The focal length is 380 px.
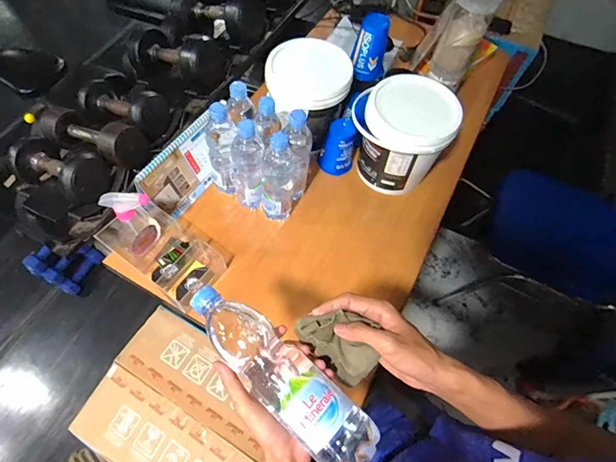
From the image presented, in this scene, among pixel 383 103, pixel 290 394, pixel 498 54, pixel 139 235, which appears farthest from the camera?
pixel 498 54

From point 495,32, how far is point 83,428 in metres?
1.682

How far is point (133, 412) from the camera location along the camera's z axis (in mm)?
690

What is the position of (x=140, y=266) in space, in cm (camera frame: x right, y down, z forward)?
(-36.1, 7.6, 78.4)

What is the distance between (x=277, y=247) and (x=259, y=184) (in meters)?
0.146

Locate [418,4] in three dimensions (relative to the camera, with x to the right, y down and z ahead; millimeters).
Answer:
(405, -841, 1437)

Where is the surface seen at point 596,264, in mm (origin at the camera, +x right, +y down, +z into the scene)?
(1133, 133, 1583)

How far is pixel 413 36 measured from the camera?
1.424 metres

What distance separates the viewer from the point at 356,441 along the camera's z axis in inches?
14.57

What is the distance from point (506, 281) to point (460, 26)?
855 millimetres

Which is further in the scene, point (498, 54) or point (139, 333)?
point (498, 54)

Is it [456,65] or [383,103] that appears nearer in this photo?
[383,103]

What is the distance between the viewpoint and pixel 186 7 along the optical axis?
1.130 metres

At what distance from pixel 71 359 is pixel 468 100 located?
1.770 meters

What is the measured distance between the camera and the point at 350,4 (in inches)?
54.09

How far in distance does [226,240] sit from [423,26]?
1.114m

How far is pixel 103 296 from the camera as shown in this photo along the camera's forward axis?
5.098 feet

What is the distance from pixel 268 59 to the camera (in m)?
0.848

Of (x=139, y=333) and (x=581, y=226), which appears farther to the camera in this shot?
(x=581, y=226)

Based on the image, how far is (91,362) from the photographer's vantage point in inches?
57.60

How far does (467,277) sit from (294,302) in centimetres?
118.1

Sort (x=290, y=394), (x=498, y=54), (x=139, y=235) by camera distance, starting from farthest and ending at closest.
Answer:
(x=498, y=54)
(x=139, y=235)
(x=290, y=394)

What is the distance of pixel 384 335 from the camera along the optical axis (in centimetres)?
37.8
